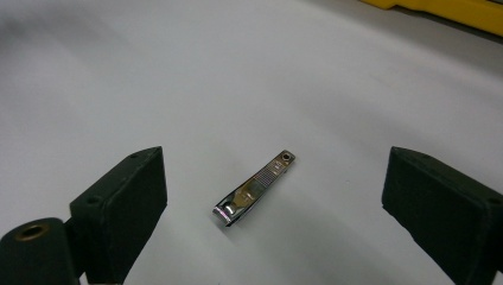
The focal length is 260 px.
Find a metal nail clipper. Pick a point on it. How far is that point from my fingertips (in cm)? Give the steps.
Where the fingertips would meet: at (271, 157), depth ~ 11.2 cm
Metal nail clipper: at (255, 189), depth ~ 14.2 cm
Ahead = object depth - fingertip depth = 14.2 - 11.2 = 3.0 cm
Right of the fingertips ~ -0.6 cm
Down from the fingertips ~ 1.9 cm
Distance = sqrt(ahead**2 + right**2 + down**2) = sqrt(3.0**2 + (-0.6)**2 + 1.9**2) = 3.6 cm
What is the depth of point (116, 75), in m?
0.216
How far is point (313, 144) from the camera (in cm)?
16.2
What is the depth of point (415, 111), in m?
0.171
